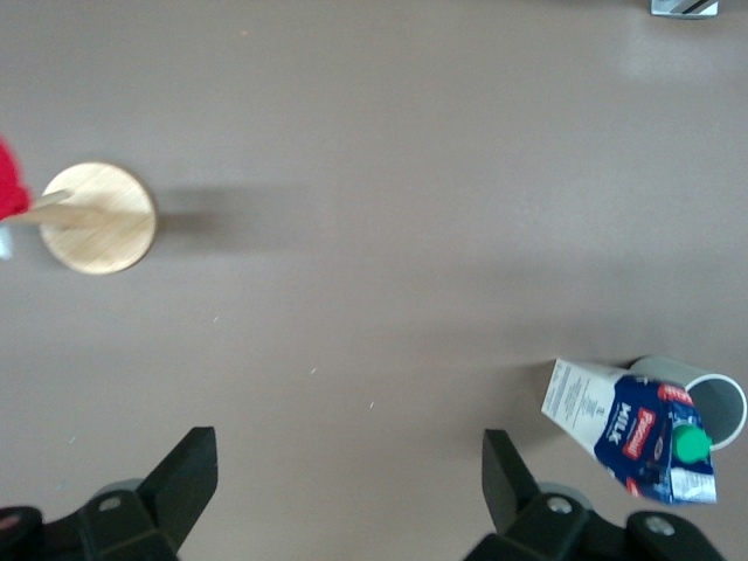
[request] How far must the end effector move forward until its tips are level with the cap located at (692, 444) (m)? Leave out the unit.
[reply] 0.216
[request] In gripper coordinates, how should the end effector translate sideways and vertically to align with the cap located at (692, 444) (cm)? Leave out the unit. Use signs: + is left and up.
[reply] (-28.1, -9.4)
